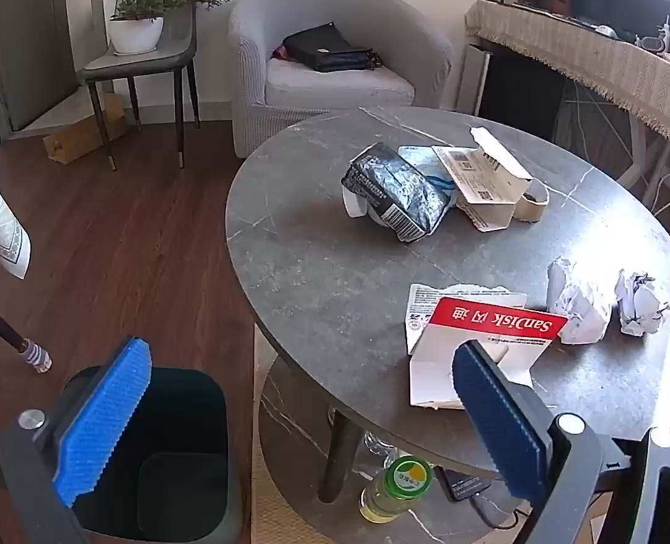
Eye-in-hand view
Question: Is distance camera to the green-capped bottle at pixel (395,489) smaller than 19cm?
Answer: No

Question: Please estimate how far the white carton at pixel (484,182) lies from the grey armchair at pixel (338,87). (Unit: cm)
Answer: 91.2

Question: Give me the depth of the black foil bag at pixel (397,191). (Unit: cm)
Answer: 25.8

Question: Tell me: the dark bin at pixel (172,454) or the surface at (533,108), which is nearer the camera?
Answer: dark bin at pixel (172,454)

